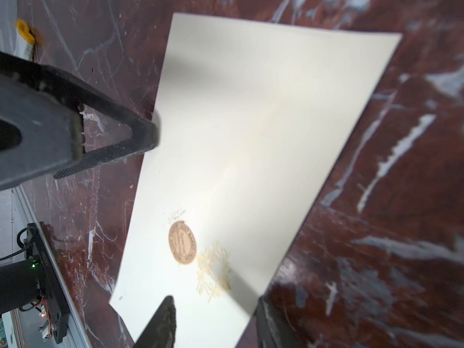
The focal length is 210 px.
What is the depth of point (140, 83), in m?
0.146
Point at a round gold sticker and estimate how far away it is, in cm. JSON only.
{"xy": [181, 239], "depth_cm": 12.9}
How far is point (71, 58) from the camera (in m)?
0.222
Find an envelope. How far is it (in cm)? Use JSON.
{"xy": [265, 90], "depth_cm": 8.8}
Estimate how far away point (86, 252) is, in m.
0.233
